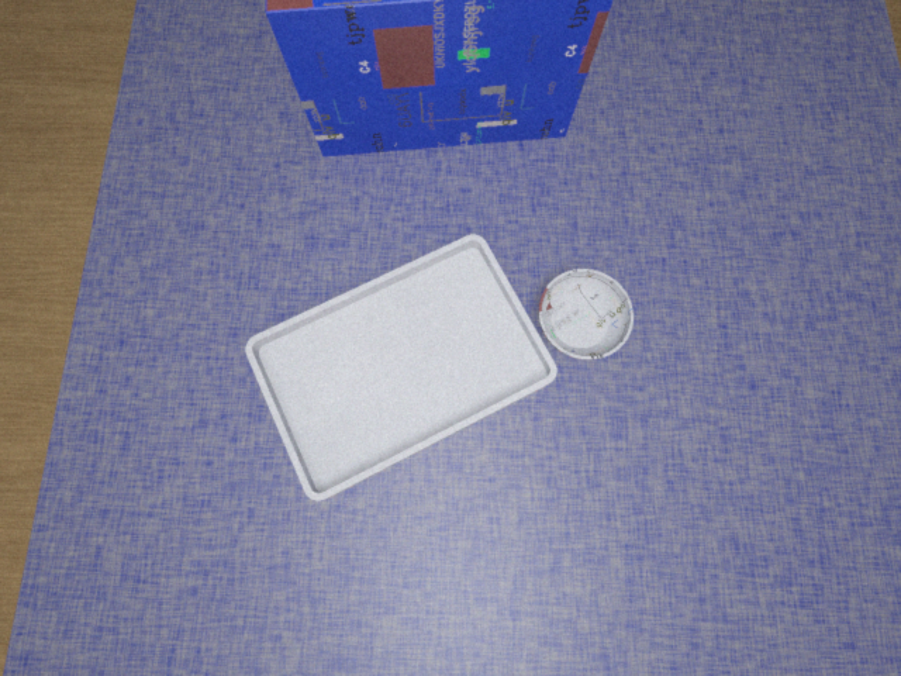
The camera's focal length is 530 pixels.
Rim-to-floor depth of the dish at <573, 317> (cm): 2.0
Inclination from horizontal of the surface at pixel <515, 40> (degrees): 90
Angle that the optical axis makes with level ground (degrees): 76
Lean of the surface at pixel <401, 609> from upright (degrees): 90
